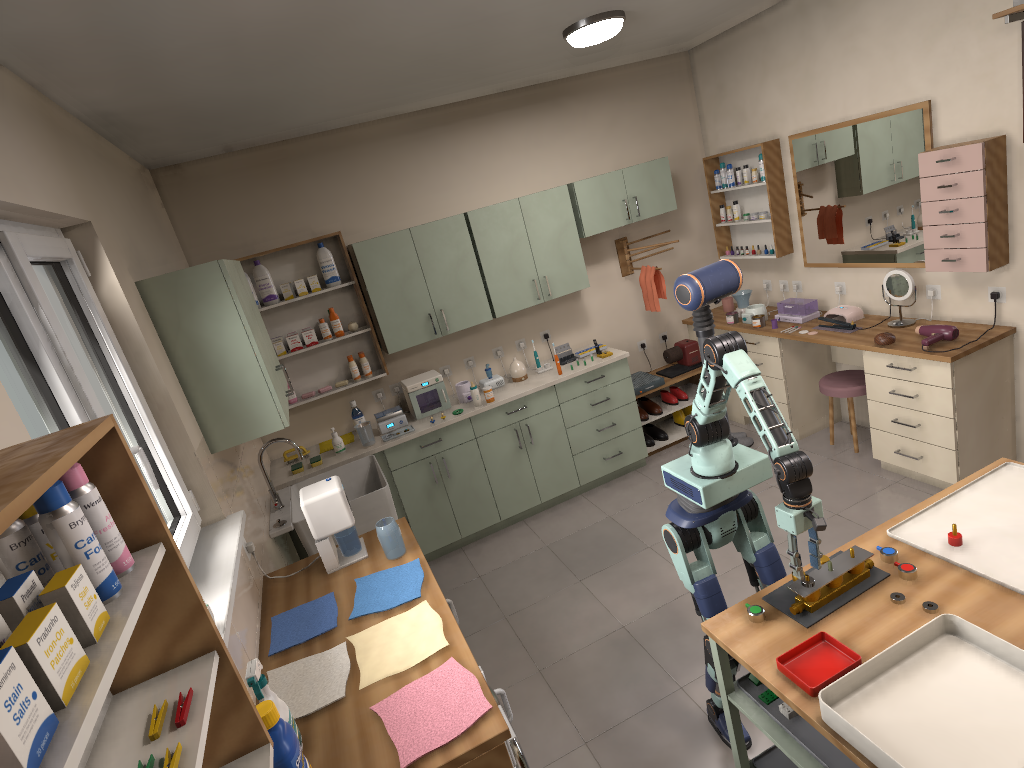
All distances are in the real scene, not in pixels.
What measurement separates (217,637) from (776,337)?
12.041 ft

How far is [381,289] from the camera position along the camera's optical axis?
12.027 feet

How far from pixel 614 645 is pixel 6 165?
274.6cm

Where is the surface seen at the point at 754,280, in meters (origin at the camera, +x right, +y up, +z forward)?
(1.831, 0.782, 4.540)

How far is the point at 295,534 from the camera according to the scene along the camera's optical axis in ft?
11.523

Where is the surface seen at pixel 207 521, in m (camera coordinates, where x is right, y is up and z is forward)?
(-1.086, -0.490, 2.144)

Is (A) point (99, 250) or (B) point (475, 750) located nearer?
(B) point (475, 750)

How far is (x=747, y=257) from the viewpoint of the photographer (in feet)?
14.187

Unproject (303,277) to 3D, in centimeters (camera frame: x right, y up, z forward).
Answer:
(-128.8, 65.8, 371.4)

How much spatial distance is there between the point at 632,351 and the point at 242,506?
3067 mm

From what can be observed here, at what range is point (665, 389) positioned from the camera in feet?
15.806

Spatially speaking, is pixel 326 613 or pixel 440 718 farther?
pixel 326 613

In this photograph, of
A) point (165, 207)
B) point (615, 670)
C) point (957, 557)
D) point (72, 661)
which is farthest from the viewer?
point (165, 207)

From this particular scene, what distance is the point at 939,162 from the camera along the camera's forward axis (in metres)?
2.856

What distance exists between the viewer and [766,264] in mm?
4372

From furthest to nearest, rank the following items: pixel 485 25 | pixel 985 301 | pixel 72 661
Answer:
pixel 985 301
pixel 485 25
pixel 72 661

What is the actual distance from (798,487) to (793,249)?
3.162 m

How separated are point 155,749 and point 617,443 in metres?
3.554

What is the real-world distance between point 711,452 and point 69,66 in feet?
7.196

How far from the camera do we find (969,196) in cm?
282.2

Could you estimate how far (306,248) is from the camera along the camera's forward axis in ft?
12.105

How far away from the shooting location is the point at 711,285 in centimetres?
180.4

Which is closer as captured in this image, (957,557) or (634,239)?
(957,557)
